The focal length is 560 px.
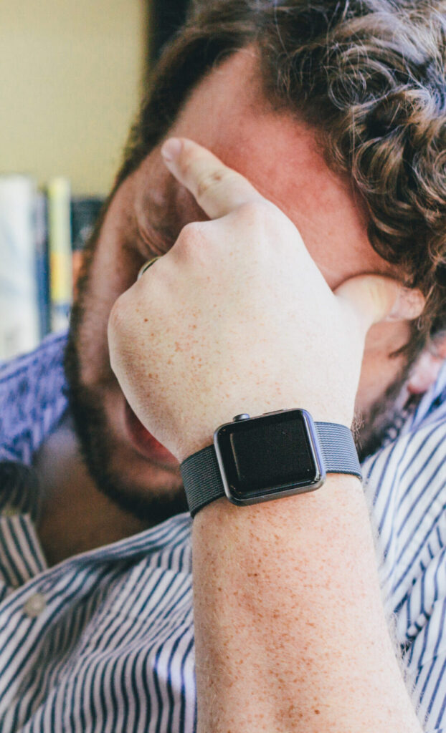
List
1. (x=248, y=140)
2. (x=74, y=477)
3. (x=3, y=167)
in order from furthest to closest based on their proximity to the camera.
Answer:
(x=3, y=167), (x=74, y=477), (x=248, y=140)

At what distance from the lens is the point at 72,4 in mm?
2008

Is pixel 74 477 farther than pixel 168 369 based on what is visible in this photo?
Yes

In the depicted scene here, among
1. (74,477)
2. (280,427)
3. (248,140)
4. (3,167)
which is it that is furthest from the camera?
(3,167)

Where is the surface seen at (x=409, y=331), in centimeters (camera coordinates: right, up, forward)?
(29, 6, 87)

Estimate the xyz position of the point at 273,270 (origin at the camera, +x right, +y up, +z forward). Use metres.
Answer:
(0.05, 0.10, 0.60)

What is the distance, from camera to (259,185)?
0.75 m

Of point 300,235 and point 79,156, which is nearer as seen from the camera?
point 300,235

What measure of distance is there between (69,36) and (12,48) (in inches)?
8.2

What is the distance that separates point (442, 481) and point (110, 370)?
55cm

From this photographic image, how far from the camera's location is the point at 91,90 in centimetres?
208

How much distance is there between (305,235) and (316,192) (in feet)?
0.19

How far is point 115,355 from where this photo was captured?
61cm

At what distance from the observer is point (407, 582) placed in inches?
31.0

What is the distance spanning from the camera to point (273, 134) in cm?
76

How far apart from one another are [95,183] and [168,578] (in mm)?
1674

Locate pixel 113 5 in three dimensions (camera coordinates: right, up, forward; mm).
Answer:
(-402, 1330, 2049)

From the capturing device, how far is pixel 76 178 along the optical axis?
2.13 m

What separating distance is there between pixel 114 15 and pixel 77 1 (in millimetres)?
135

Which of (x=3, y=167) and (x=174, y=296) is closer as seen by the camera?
(x=174, y=296)

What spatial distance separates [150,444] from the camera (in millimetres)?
897

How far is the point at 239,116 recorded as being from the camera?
795 millimetres

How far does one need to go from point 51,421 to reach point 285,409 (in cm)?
90
